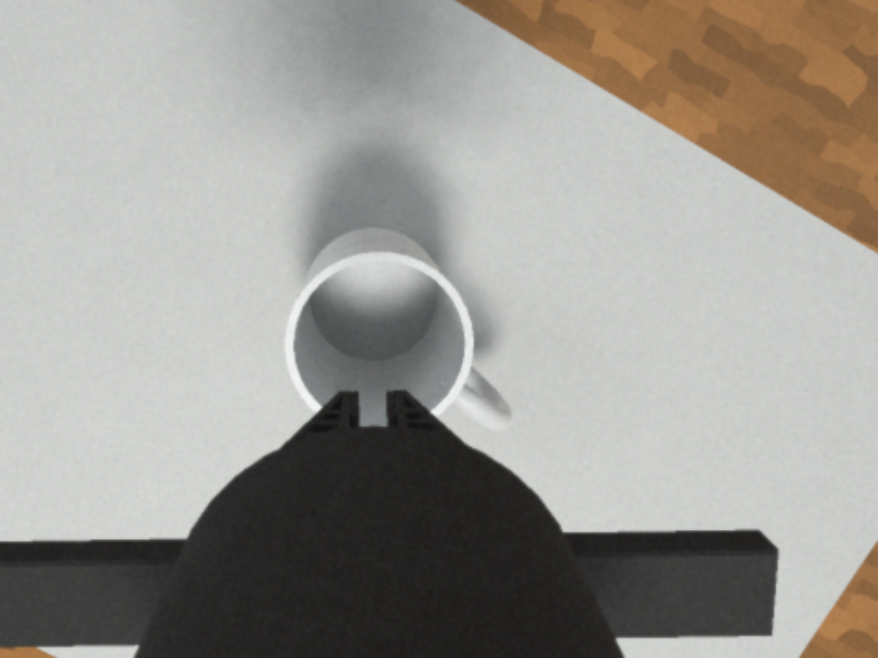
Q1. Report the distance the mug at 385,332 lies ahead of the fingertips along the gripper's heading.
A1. About 16.2 cm along the axis.

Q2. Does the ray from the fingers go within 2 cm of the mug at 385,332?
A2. nope

